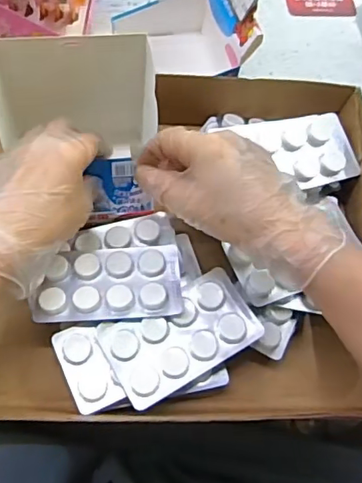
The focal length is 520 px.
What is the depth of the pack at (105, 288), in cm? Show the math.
Endpoints: (28, 299), (181, 287)
Real size ~ 11.9 cm
Apparent size = sqrt((181 - 28)**2 + (299 - 287)**2) = 153 px
Distance from the camera = focal length * real size / apparent size = 520 * 11.9 / 153 = 40.4 cm
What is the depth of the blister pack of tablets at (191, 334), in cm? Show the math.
Endpoints: (114, 374), (246, 304)
Real size ~ 11.1 cm
Apparent size = sqrt((246 - 114)**2 + (374 - 304)**2) = 149 px
Distance from the camera = focal length * real size / apparent size = 520 * 11.1 / 149 = 38.7 cm
